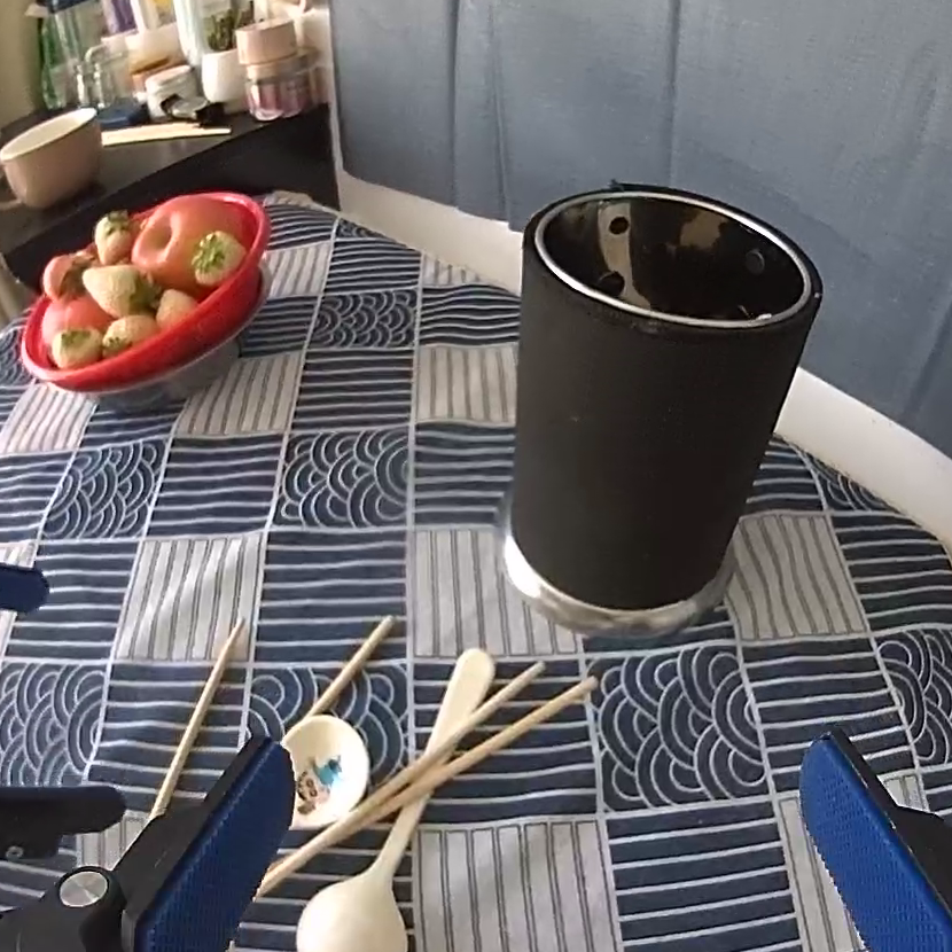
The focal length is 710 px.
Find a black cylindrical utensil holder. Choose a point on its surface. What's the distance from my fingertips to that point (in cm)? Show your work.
Where the fingertips would meet: pixel (544, 747), depth ≈ 12.9 cm
Black cylindrical utensil holder: pixel (702, 285), depth ≈ 27.9 cm
Ahead = object depth - fingertip depth = 27.9 - 12.9 = 15.0 cm
Right of the fingertips ≈ 6.8 cm
Down from the fingertips ≈ -15.0 cm
Straight-line distance = √(ahead² + right² + down²) = √(15.0² + 6.8² + (-15.0)²) = 22.3 cm
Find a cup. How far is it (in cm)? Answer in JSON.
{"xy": [53, 160], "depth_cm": 43.0}
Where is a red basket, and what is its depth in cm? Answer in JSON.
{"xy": [225, 310], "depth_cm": 36.2}
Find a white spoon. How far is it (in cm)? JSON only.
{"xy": [352, 936], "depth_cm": 21.8}
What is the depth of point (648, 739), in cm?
28.6
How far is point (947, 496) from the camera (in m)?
0.386
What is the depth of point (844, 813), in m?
0.099
